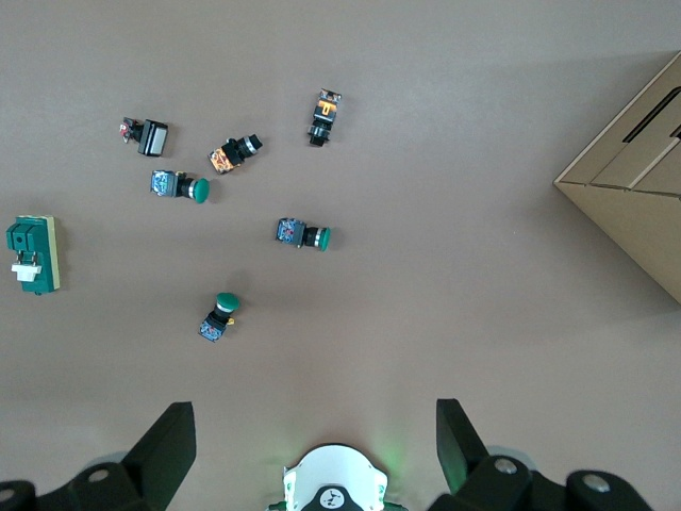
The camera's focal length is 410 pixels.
camera to pixel (496, 37) distance pls
Round it.
57cm
Camera-to-pixel (442, 226) range? Round it.
64cm
In the actual world, pixel (541, 489) is how far from pixel (520, 494)? Round it.
1cm
